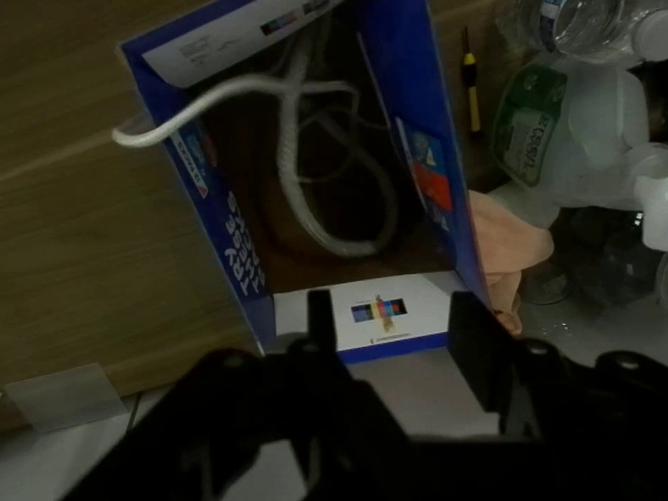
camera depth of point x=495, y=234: 46.2 centimetres.
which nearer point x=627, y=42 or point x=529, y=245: Point x=627, y=42.
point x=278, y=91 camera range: 46.5 centimetres.
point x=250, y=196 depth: 53.4 centimetres.
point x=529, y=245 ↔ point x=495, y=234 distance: 3.1 centimetres.
